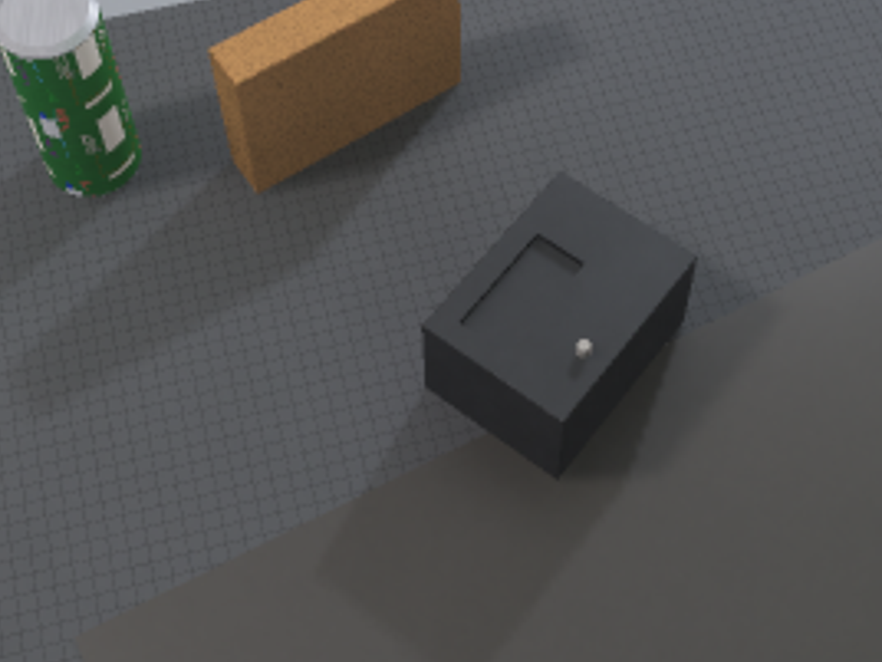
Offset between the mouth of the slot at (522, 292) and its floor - 0.4 centimeters
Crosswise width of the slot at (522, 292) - 2.9 centimeters
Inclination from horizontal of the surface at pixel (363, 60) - 90°
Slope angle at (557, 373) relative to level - 0°
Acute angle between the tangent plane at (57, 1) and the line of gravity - 90°
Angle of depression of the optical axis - 62°
